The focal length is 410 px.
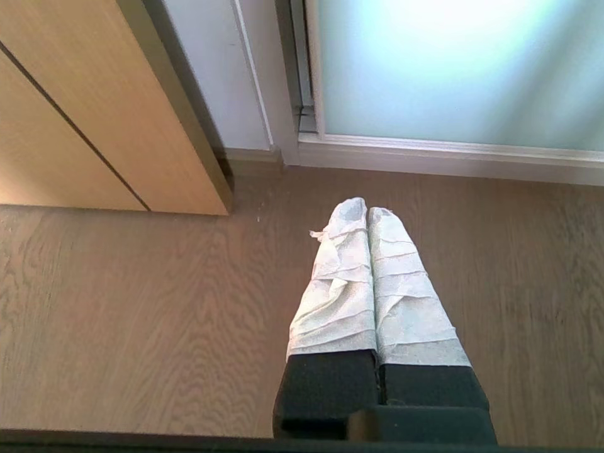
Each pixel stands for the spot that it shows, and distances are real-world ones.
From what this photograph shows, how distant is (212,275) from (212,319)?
83 millimetres

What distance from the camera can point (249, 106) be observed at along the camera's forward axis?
69.3 centimetres

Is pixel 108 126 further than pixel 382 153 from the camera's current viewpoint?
No

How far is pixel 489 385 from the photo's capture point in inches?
25.64

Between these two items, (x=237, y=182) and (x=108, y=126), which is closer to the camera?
(x=108, y=126)

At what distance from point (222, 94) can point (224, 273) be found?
320 millimetres

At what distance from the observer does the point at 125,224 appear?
83.3cm

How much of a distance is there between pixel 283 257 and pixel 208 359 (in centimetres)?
22.4

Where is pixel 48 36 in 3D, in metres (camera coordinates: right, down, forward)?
(-0.264, -0.198, 0.439)

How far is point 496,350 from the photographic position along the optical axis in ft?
2.212

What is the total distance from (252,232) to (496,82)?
0.501m

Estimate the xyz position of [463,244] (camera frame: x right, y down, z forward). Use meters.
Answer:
(0.311, 0.035, 0.764)

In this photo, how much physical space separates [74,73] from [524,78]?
618 millimetres

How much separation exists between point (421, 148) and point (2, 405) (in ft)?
2.846

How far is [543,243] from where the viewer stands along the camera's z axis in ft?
2.466

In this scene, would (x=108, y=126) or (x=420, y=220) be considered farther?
(x=420, y=220)

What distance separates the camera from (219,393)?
678 mm

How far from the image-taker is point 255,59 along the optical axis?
0.610 meters

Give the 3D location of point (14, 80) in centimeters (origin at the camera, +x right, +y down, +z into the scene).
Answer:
(-34.5, -17.5, 50.6)

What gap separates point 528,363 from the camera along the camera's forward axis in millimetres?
661

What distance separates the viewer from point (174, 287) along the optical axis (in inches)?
30.20
